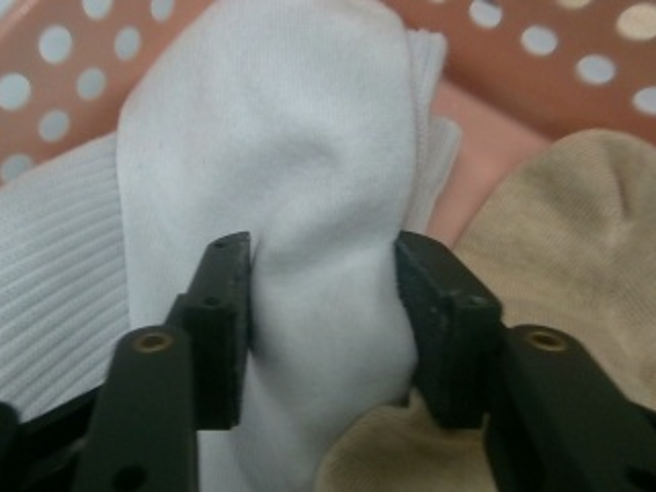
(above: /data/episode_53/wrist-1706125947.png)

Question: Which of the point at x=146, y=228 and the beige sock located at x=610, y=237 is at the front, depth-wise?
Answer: point at x=146, y=228

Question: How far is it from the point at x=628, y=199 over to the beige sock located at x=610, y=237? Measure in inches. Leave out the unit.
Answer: 0.4

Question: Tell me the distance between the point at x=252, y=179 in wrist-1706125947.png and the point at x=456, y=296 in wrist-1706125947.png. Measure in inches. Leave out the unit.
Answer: 1.8

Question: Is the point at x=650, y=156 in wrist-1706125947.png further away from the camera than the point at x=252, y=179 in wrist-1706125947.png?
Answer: yes

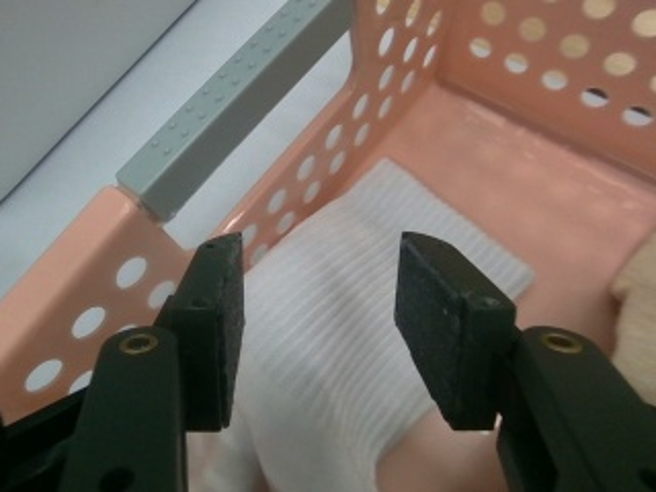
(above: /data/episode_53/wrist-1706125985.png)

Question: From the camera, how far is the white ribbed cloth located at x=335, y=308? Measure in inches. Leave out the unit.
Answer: 5.4

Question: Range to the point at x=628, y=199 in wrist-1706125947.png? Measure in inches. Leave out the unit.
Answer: 4.6

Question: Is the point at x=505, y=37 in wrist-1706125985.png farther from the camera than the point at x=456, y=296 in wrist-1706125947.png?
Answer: yes

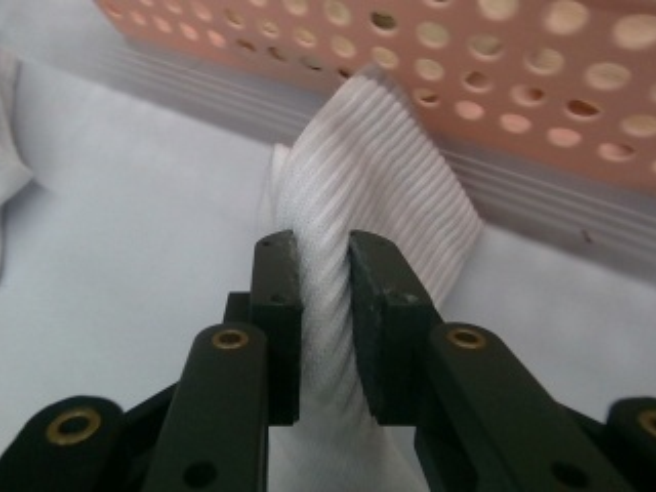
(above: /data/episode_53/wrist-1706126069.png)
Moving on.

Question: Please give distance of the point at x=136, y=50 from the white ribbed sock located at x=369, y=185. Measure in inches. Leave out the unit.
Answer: 6.6

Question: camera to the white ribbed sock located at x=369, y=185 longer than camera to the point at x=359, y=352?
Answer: yes

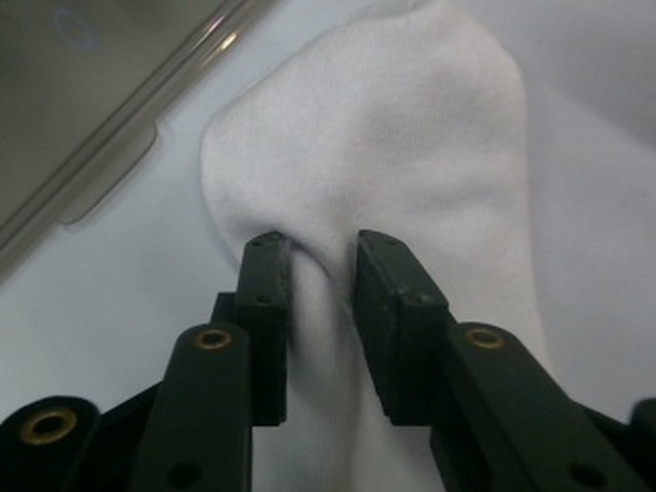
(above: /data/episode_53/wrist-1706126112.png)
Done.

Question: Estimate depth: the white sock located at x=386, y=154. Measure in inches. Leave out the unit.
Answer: 3.9

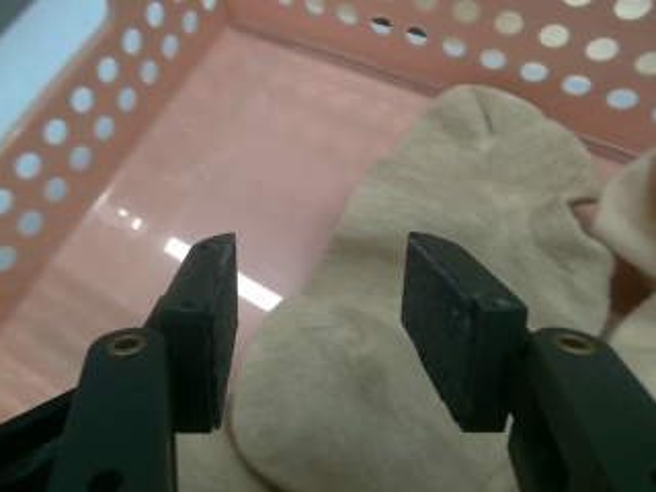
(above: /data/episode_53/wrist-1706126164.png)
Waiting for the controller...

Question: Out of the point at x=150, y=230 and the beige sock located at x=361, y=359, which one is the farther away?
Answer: point at x=150, y=230

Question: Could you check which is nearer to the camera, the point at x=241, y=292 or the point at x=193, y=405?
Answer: point at x=193, y=405

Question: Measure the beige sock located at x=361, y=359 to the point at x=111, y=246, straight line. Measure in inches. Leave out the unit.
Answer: 4.3

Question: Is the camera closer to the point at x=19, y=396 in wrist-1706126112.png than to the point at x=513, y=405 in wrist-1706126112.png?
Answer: no

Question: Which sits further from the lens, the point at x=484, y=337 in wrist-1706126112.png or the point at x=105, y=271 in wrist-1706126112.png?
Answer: point at x=105, y=271 in wrist-1706126112.png

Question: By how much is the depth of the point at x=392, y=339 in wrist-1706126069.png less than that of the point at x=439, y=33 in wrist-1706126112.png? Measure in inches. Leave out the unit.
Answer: 0.9

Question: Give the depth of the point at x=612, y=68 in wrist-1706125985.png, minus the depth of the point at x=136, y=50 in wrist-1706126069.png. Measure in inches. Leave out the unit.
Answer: -2.3

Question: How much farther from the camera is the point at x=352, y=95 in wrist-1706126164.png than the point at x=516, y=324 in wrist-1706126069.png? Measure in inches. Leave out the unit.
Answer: 1.4

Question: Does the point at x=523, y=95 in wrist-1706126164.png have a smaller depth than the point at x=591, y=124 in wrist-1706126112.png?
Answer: no

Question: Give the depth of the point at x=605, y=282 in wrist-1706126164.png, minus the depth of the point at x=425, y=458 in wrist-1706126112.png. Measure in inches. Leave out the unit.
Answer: 1.6

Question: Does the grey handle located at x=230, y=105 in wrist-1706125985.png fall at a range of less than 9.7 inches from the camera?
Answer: yes

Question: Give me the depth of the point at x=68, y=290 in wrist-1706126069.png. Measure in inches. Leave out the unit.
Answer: 7.2

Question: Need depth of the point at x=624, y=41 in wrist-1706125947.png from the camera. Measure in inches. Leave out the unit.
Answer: 4.1

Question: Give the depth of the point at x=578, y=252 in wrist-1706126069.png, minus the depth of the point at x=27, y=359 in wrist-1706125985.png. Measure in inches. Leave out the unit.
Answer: 2.9

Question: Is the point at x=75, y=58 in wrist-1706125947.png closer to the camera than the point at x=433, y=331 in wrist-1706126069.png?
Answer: no

